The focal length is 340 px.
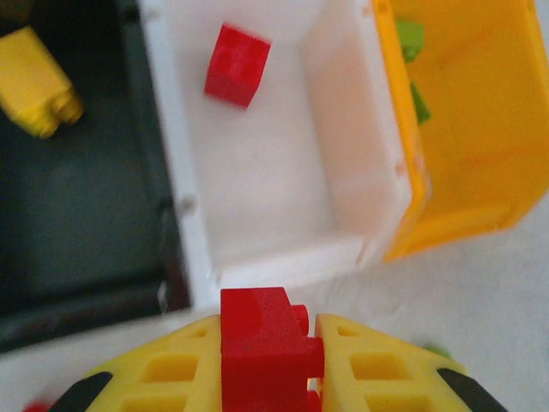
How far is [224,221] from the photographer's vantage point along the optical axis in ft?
0.750

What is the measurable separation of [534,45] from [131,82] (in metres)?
0.245

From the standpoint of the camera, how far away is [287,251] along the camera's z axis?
0.654 ft

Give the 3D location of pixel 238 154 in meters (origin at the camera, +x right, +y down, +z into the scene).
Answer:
(-0.022, -0.036, 0.235)

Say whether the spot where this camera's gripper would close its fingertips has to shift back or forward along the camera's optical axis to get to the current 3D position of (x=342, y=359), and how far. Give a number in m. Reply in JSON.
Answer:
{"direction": "back", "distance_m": 0.026}

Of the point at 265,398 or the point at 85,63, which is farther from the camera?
the point at 85,63

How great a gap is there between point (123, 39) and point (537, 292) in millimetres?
371

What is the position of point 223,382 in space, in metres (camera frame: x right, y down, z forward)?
(-0.010, 0.036, 0.069)

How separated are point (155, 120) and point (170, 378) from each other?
0.113m

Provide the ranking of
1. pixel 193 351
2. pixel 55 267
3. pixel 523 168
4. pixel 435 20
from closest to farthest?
pixel 193 351 → pixel 55 267 → pixel 523 168 → pixel 435 20

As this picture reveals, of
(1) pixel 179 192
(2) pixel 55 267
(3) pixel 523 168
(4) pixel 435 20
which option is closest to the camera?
(1) pixel 179 192

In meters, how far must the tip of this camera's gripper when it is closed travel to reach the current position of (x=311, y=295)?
0.156

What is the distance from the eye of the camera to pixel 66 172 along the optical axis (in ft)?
0.680

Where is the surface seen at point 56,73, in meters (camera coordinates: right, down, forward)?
(-0.116, -0.073, 0.181)

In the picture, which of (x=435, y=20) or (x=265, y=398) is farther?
(x=435, y=20)

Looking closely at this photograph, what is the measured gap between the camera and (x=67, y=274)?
0.666 feet

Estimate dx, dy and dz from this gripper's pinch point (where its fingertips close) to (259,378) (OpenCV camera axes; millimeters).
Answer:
(-3, 1, -22)

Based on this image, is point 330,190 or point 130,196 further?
point 330,190

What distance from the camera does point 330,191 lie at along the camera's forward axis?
25.1 centimetres

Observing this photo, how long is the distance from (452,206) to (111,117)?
10.51 inches

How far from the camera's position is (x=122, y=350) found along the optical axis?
0.209m

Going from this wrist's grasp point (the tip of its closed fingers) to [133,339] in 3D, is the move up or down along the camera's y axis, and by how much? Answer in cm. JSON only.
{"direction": "down", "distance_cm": 4.8}

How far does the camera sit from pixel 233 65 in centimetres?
20.0

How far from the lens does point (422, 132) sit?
27.4 centimetres

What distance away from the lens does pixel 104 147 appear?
21.4 centimetres

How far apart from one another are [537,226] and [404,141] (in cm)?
21.8

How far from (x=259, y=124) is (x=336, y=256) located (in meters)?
0.107
